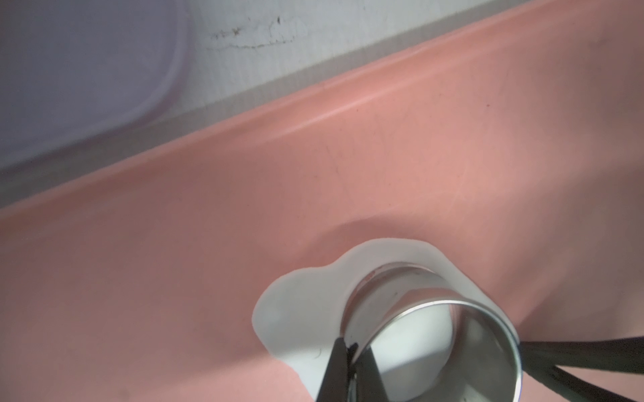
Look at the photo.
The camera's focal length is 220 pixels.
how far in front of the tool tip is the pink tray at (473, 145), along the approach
0.056 m ahead.
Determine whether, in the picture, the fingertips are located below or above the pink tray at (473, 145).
The fingertips appear below the pink tray at (473, 145) in the picture.
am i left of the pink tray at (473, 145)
yes
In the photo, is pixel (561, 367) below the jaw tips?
Yes.
